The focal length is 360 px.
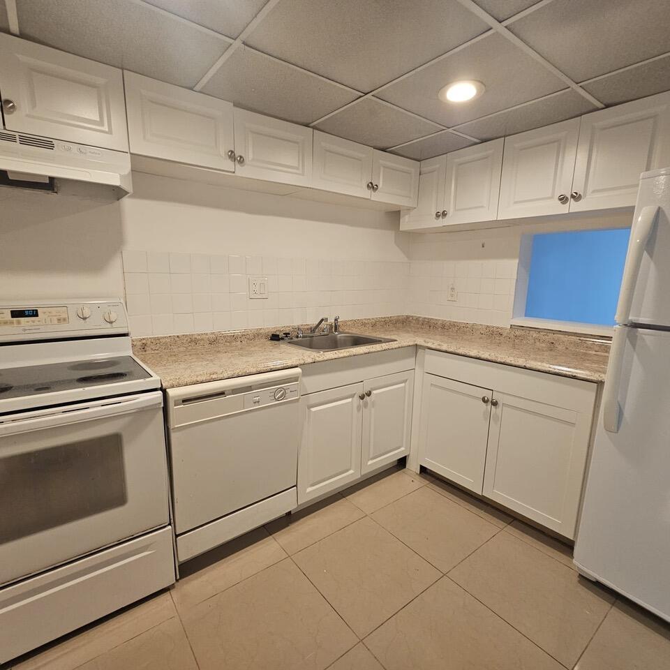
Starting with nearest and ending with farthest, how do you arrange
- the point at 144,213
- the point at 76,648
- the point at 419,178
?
the point at 76,648, the point at 144,213, the point at 419,178

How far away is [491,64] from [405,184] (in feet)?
3.62

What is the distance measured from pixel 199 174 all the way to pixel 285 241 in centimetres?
66

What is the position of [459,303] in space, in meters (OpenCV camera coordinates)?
(0.93, -0.24, 2.68)

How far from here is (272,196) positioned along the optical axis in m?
2.23

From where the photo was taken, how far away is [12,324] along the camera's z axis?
1.41 meters

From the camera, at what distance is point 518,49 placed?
1302mm

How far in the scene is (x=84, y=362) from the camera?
4.99ft

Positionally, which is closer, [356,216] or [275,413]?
[275,413]

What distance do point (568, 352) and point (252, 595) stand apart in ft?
6.61

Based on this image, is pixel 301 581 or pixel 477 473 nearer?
pixel 301 581

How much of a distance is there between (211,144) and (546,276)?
131 inches

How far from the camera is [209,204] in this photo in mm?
1998

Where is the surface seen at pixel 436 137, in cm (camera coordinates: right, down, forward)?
(60, -116, 212)

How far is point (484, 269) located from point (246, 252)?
1624 millimetres

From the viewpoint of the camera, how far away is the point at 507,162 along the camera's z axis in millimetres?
2070

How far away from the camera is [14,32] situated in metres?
1.23

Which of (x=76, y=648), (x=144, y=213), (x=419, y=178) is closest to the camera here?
(x=76, y=648)

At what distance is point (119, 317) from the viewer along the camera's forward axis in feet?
5.39

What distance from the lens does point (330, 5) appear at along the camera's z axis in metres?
1.11

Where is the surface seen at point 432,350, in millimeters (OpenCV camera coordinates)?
(597, 92, 2209)

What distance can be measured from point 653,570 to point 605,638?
308 millimetres

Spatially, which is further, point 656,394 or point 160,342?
point 160,342
